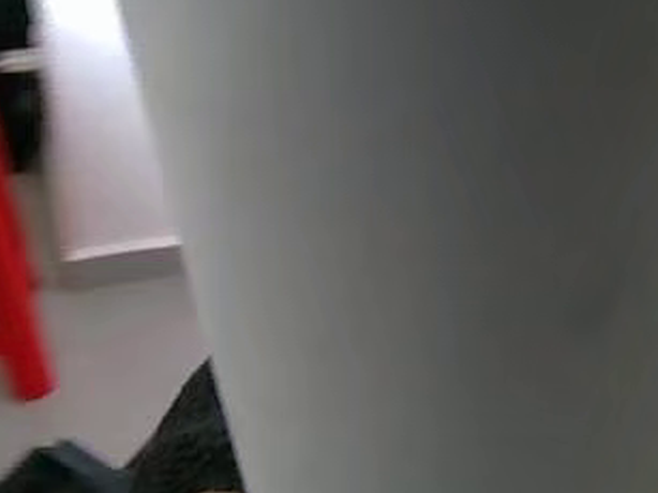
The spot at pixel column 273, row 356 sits 6.2 cm from the camera.
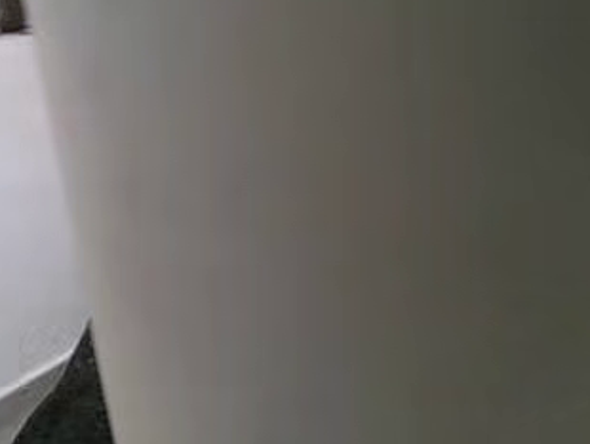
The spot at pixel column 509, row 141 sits 4.3 cm from the camera.
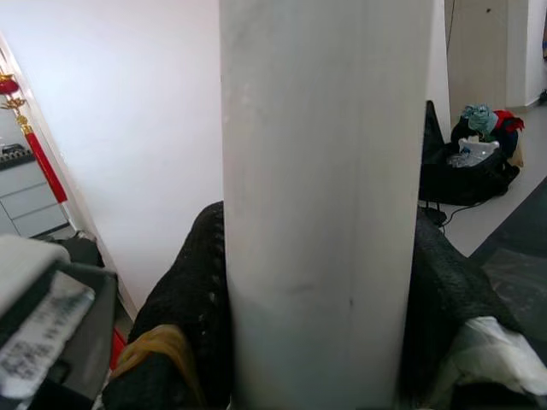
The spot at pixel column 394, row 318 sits 6.1 cm from the camera.
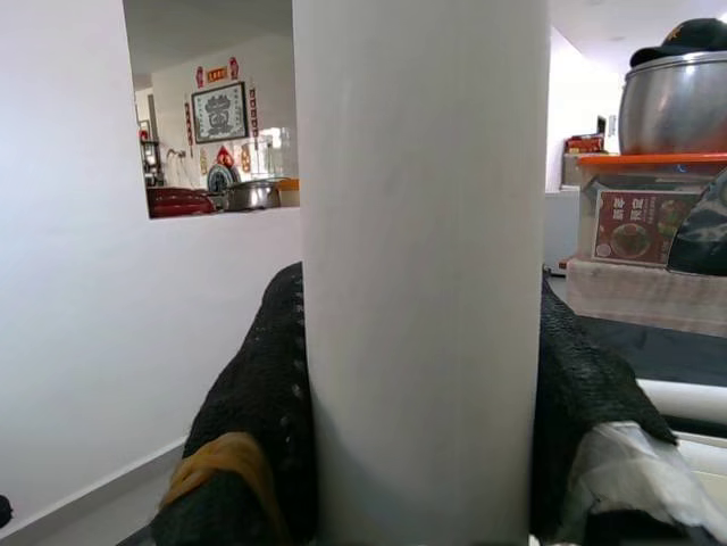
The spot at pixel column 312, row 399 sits 6.3 cm from the camera.
